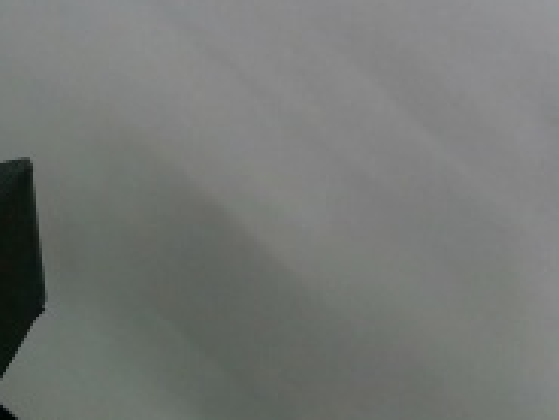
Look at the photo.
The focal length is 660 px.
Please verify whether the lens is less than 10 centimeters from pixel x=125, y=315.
No
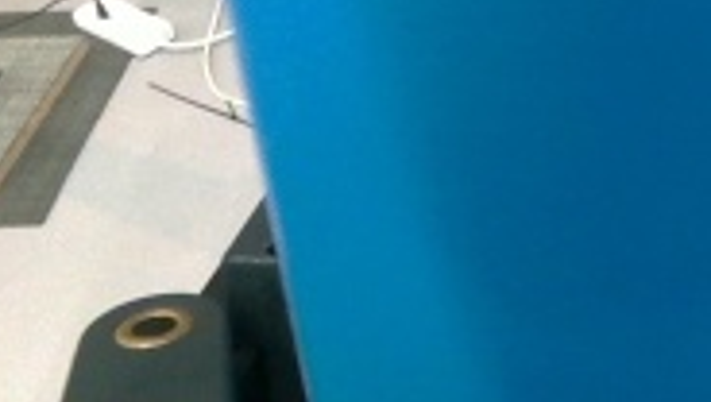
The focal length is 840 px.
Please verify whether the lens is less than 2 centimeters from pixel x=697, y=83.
No
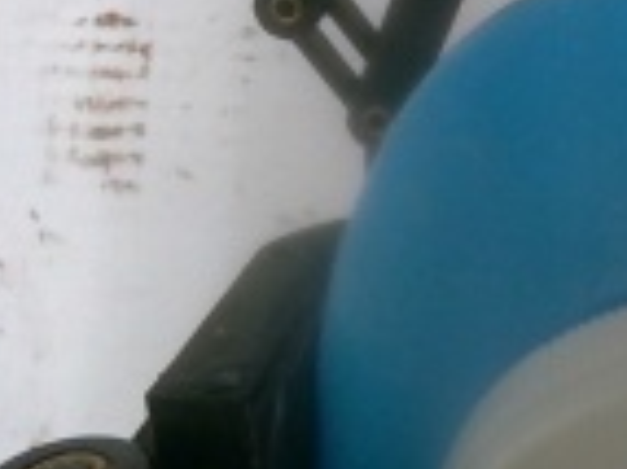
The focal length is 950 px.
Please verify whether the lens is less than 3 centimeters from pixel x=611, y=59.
No
